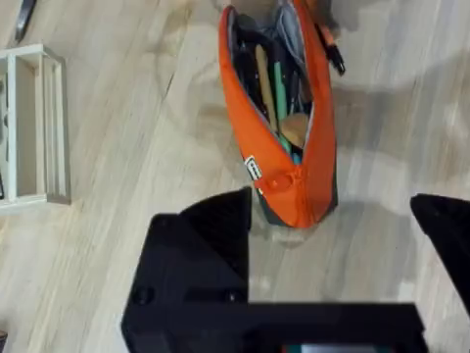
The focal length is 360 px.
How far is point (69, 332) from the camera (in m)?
0.391
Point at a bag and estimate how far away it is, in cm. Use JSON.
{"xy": [290, 170], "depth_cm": 29.8}
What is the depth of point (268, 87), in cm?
38.0
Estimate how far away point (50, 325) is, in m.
0.395
